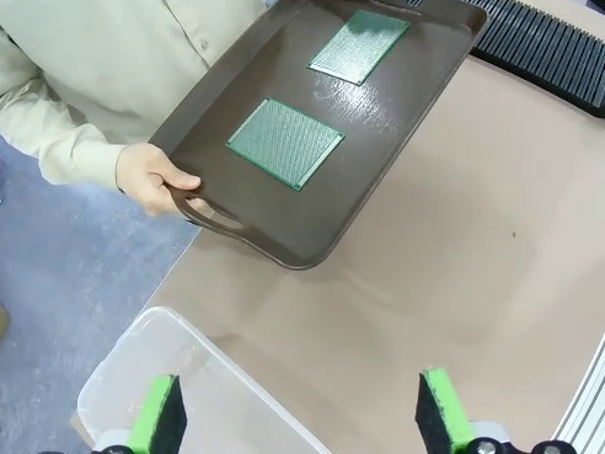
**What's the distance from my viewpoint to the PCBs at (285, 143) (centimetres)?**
49.1 cm

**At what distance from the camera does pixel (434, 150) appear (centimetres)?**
65.0 cm

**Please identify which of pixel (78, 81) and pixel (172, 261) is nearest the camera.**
pixel (78, 81)

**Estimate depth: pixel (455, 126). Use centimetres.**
65.9 cm

